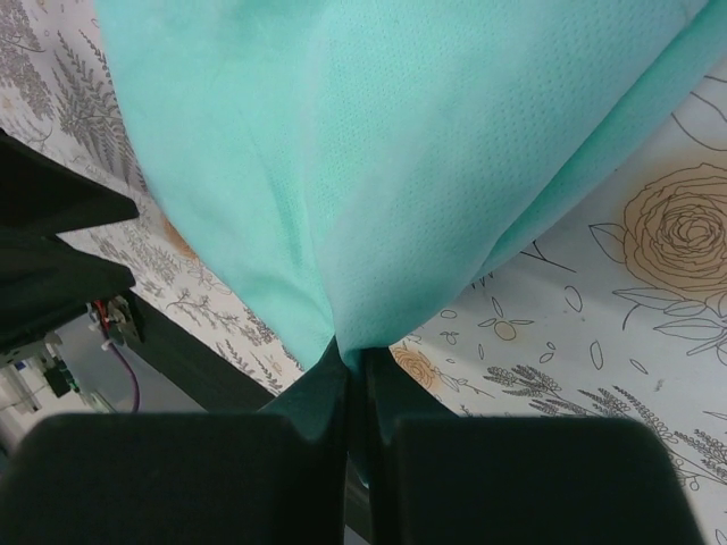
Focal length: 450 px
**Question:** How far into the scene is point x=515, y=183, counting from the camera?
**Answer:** 12.2cm

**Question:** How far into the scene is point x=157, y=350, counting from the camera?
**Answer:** 47.2cm

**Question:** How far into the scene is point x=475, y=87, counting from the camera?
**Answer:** 12.2cm

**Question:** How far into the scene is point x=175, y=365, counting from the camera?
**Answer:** 45.8cm

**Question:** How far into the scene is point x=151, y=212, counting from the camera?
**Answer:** 31.9cm

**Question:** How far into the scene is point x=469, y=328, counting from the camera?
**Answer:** 19.4cm

